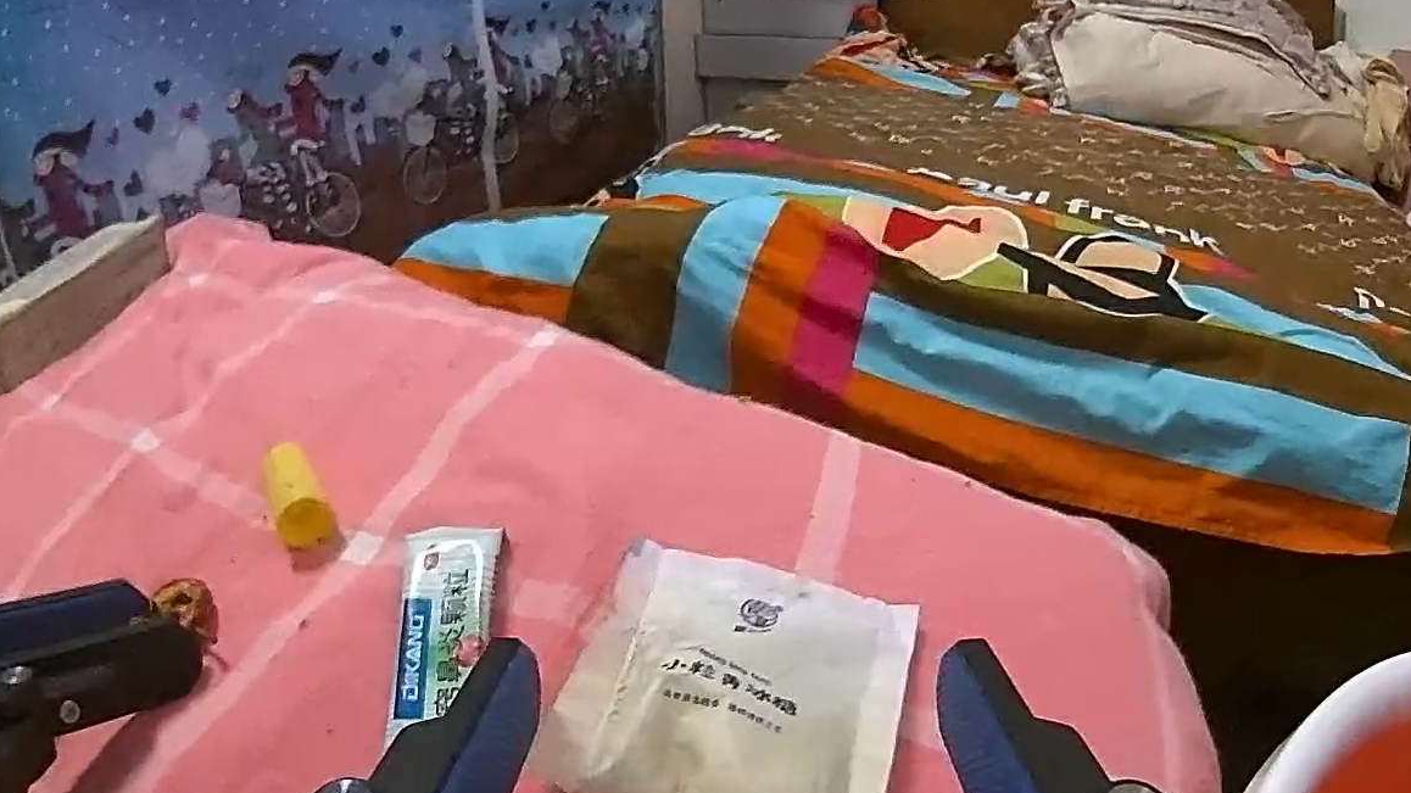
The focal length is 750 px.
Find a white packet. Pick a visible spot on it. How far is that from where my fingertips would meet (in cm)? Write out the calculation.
Where the fingertips would meet: pixel (732, 661), depth ≈ 12.9 cm
White packet: pixel (737, 694), depth ≈ 12.8 cm
Forward = object depth - fingertip depth = 12.8 - 12.9 = -0.1 cm
Right of the fingertips ≈ 0.1 cm
Down from the fingertips ≈ 0.6 cm
Straight-line distance = sqrt(forward^2 + right^2 + down^2) = sqrt((-0.1)^2 + 0.1^2 + 0.6^2) = 0.6 cm
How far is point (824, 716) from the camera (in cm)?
12.9
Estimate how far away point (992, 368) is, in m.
0.443
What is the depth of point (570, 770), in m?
0.118
